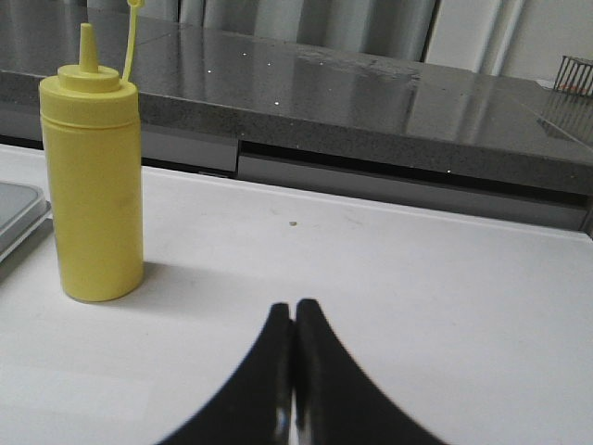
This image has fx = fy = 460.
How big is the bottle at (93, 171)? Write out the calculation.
Actual size ~ 19.8 cm
Opposite edges: (83, 23), (102, 301)
Apparent size = sqrt((102 - 83)**2 + (301 - 23)**2) = 279 px
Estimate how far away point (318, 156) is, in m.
0.600
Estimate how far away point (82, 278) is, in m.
0.343
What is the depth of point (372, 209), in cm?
56.9
